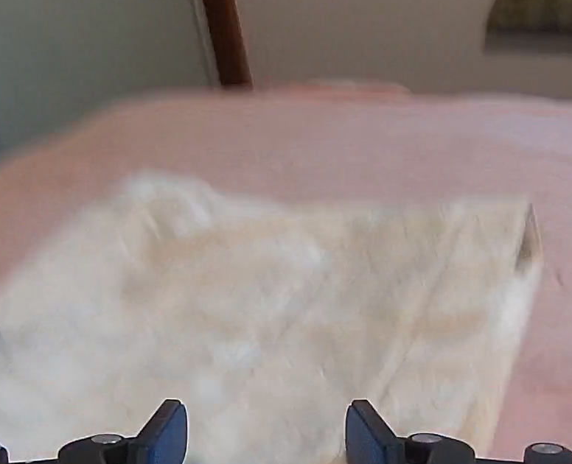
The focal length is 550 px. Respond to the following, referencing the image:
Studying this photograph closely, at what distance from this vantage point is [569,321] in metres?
0.24

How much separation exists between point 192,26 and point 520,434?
1.53 meters

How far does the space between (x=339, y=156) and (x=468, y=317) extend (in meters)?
0.30

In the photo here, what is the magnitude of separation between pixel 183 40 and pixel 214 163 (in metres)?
1.14

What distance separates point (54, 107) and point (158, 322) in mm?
1042

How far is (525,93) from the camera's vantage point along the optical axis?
126.2 centimetres

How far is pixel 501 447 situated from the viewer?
18.7 cm

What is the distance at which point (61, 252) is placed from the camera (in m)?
0.31

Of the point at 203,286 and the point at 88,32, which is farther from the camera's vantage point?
the point at 88,32

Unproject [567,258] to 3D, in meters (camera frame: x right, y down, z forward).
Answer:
(0.164, 0.012, 0.293)

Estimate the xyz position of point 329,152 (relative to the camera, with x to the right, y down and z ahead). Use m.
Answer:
(0.038, -0.070, 0.481)

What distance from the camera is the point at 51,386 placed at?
217 millimetres

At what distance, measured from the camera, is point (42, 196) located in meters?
0.49

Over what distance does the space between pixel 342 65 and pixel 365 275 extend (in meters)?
1.36

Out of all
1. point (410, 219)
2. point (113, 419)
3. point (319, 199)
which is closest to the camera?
point (113, 419)

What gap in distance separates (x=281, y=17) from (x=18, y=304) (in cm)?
141.7

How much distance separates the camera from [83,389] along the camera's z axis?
8.50 inches

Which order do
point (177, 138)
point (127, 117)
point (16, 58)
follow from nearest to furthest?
point (177, 138), point (127, 117), point (16, 58)

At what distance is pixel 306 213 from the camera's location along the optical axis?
29.1cm

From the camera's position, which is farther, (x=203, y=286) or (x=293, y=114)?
(x=293, y=114)

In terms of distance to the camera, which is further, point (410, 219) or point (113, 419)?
point (410, 219)

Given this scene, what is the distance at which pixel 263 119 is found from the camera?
576 millimetres

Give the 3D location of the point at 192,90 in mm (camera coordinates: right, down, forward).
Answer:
(-265, -409, 1543)
